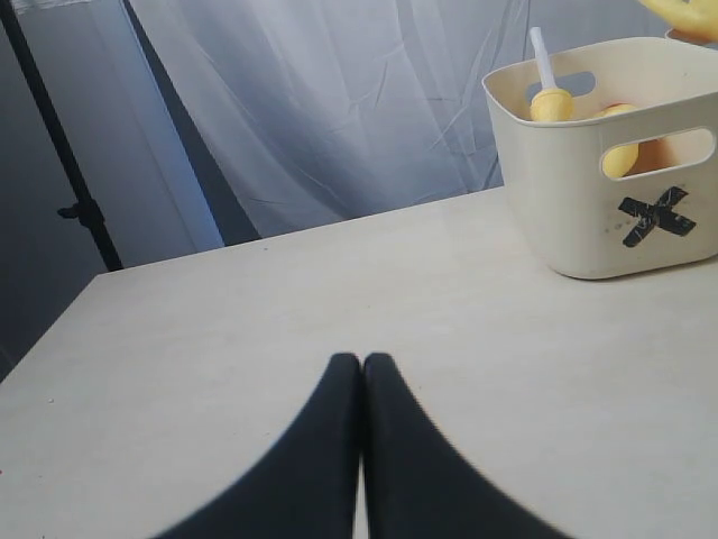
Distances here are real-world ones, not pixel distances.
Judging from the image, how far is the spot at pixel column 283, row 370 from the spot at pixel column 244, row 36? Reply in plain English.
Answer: The distance is about 53.9 centimetres.
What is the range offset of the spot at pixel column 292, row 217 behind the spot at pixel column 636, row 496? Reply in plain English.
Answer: It's 69.9 centimetres farther away.
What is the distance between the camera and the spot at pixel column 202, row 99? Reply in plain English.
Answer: Around 88.3 centimetres.
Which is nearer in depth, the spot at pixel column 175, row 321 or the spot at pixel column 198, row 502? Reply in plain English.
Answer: The spot at pixel column 198, row 502, it seems.
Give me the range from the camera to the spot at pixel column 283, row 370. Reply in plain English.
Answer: Depth: 46.3 centimetres.
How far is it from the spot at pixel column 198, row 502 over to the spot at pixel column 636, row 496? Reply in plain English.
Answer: 26.2 centimetres
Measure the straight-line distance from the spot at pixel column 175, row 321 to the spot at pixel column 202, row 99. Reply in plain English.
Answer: Around 43.5 centimetres.
